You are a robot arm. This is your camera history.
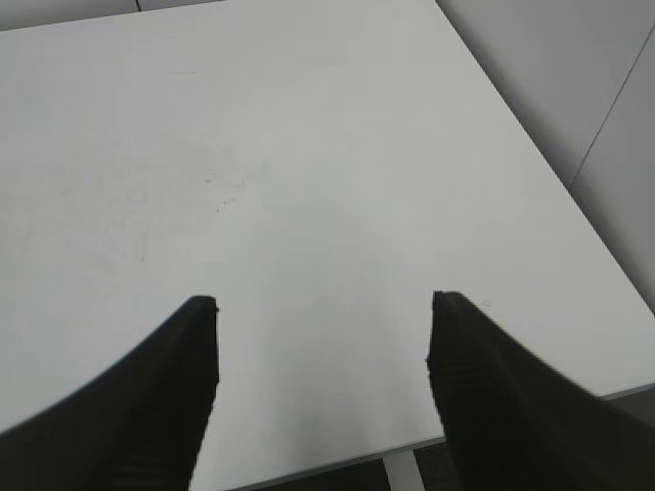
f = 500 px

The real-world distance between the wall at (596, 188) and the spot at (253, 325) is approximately 32.6cm.
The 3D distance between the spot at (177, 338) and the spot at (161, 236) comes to 36.1cm.
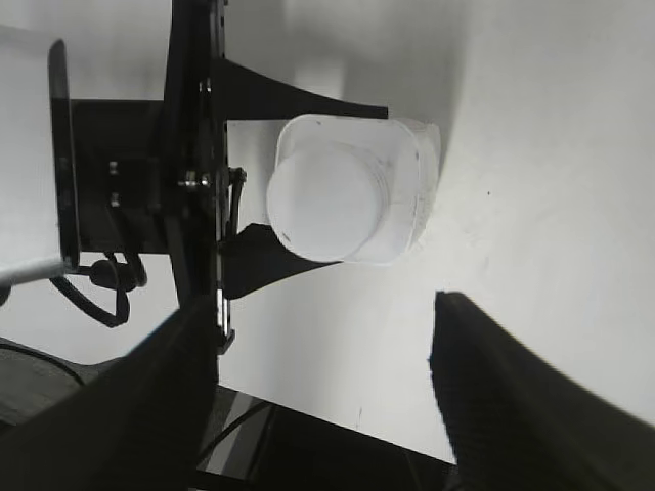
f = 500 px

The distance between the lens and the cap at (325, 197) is 17.0cm.
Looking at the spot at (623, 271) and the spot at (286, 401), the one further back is the spot at (286, 401).
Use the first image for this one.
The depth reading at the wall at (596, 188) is 45.6cm.
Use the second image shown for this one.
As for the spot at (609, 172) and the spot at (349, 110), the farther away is the spot at (609, 172).
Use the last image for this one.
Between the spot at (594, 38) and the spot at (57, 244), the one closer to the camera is the spot at (57, 244).
